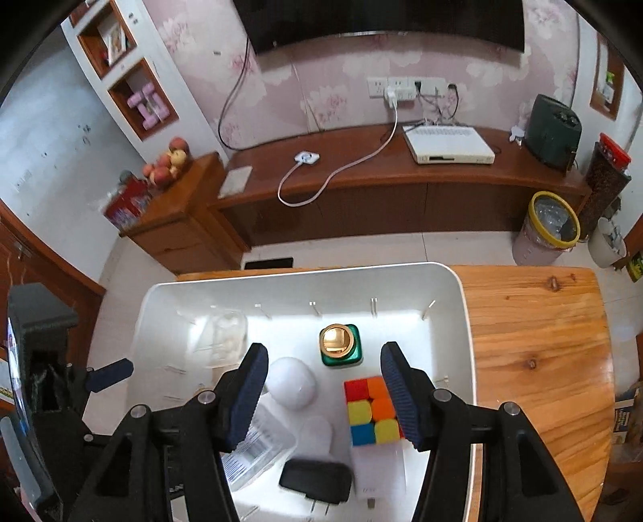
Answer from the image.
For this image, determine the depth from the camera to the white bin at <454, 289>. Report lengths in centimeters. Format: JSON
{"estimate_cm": 16.7}
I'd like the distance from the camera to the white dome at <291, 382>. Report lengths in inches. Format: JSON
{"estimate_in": 8.6}
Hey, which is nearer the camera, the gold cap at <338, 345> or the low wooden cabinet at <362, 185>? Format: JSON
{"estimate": "gold cap"}
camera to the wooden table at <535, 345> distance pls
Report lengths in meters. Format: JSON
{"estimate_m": 0.193}
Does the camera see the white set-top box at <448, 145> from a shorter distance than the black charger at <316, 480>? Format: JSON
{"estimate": false}
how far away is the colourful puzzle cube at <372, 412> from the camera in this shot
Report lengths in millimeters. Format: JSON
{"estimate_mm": 163}
